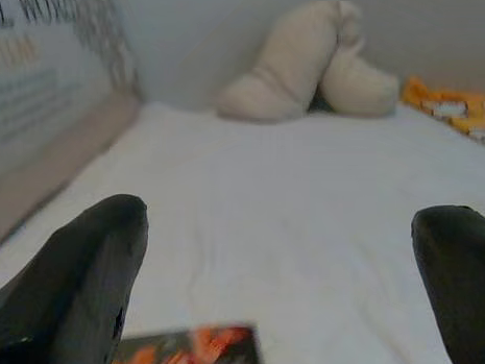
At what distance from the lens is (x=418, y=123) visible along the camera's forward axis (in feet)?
3.256

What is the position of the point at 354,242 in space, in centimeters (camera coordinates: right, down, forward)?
(13.3, 7.2, 50.3)

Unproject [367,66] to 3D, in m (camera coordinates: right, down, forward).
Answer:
(0.319, -0.292, 1.083)

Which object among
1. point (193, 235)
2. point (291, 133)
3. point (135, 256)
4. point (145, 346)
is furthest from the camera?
point (291, 133)

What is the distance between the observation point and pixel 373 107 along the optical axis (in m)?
1.063

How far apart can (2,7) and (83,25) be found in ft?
0.995

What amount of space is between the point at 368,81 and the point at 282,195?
56.5 cm

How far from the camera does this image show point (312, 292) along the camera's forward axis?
0.413 meters

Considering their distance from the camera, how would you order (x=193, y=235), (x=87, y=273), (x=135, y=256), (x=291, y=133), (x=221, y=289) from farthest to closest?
(x=291, y=133), (x=193, y=235), (x=221, y=289), (x=135, y=256), (x=87, y=273)

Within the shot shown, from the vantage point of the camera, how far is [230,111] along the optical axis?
3.504 feet

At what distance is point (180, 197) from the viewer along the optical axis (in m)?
0.635

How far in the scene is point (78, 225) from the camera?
0.082m

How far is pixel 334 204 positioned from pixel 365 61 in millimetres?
630

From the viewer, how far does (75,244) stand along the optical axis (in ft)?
0.243

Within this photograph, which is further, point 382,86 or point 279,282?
point 382,86

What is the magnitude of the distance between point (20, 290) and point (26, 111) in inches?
26.70

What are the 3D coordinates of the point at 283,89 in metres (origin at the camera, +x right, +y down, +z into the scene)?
(0.101, -0.231, 1.064)

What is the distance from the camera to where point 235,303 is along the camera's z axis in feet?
1.306

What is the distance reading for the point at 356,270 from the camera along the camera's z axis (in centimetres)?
44.7

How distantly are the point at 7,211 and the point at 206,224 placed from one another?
10.03 inches

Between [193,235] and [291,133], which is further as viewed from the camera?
[291,133]

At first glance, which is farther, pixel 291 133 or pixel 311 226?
pixel 291 133

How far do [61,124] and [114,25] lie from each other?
1.658 ft
